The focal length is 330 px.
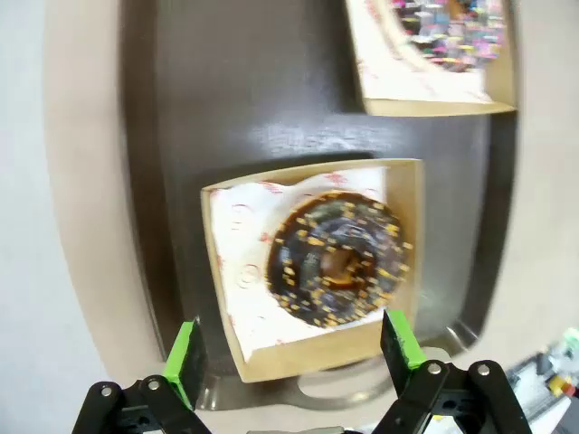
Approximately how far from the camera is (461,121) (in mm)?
224

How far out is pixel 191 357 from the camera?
11.0 centimetres

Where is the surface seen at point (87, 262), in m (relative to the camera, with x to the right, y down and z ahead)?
(-0.148, 0.030, 0.209)

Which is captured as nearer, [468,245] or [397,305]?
[397,305]

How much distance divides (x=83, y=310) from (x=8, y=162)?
13.0 centimetres

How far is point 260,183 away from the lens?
0.194 m

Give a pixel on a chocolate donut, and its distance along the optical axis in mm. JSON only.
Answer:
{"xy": [338, 258], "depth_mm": 203}

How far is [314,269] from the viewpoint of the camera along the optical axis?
19.7 centimetres

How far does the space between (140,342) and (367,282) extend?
0.183 metres

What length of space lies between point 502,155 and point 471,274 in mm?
112

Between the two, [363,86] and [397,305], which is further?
[397,305]

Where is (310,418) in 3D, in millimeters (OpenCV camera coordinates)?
(21, 185, 270)

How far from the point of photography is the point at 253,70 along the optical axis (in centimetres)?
18.9

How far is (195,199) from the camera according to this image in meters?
0.208

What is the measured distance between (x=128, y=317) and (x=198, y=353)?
0.469ft

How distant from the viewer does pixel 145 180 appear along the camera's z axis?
0.188 m

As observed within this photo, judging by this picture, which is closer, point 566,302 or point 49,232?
point 49,232

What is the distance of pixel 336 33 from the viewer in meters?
0.190
